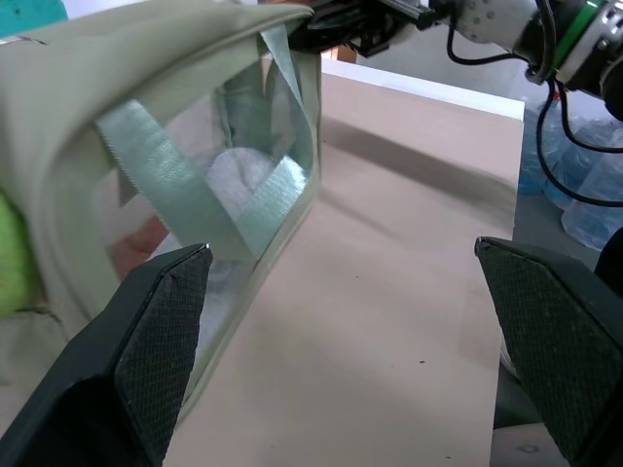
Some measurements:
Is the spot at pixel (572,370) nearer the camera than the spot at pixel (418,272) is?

Yep

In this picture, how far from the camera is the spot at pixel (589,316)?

2.4 in

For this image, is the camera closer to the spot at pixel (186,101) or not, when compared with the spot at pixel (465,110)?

Yep

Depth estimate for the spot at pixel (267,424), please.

7.4 in

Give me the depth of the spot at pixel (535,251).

3.2 in

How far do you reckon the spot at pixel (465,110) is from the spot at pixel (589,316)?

22.3 in

